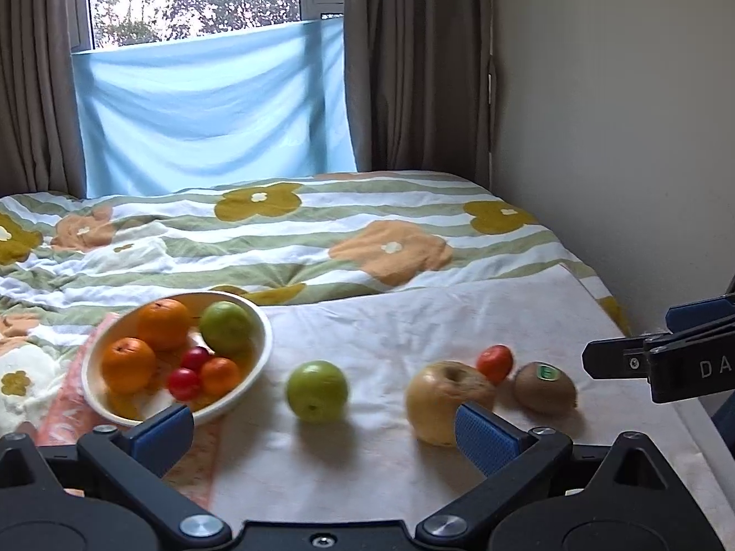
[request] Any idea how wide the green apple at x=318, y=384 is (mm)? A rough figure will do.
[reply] Around 51 mm
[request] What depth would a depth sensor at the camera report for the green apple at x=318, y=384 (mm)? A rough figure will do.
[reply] Around 330 mm
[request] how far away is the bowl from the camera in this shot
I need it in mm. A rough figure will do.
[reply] Around 408 mm
